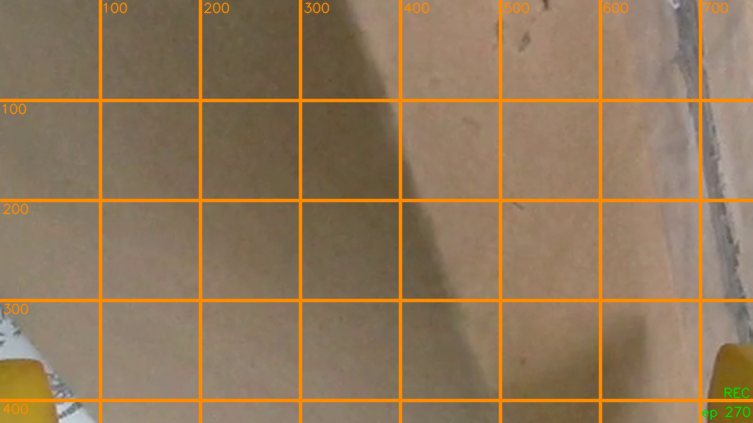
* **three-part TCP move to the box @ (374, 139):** 0.001 m left, then 0.043 m up, then 0.014 m back.
